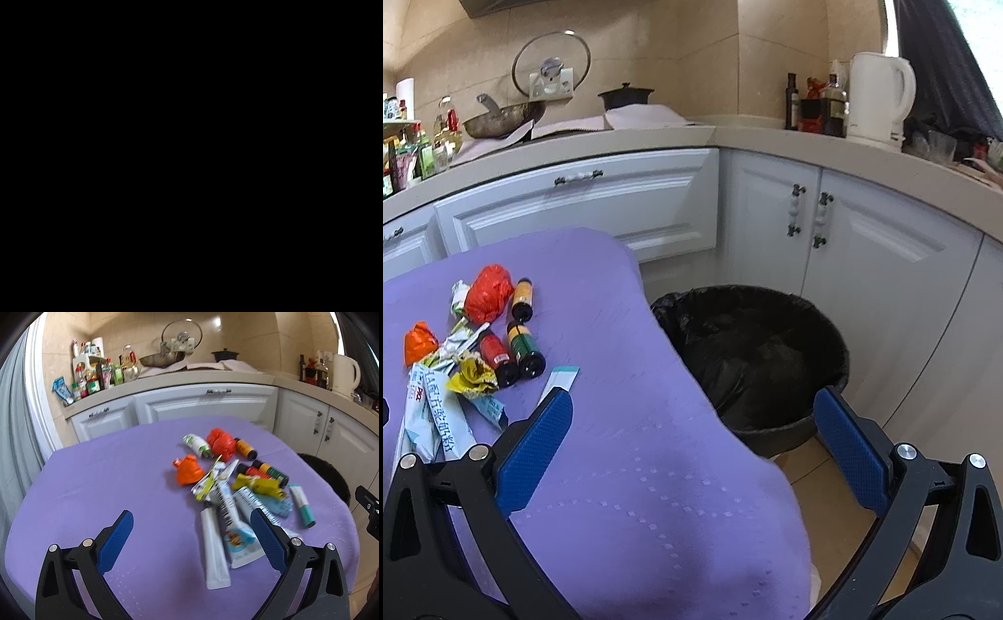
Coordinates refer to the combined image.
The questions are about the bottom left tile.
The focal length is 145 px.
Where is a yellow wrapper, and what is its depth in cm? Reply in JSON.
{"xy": [258, 486], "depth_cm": 17.6}
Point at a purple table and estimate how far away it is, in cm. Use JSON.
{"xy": [95, 483], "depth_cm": 24.7}
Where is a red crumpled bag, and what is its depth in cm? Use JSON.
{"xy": [221, 445], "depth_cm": 24.9}
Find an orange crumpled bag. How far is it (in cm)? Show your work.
Position in the image: (188, 471)
Opposite edges: (176, 473), (200, 466)
Size in pixels = √((200 − 176)² + (473 − 466)²) = 25 px
Real size ≈ 3.7 cm
Depth = focal length × real size / size in pixels = 145 × 3.7 / 25 = 21.5 cm
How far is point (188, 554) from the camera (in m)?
0.14
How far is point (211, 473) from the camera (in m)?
0.22
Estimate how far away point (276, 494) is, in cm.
15.7
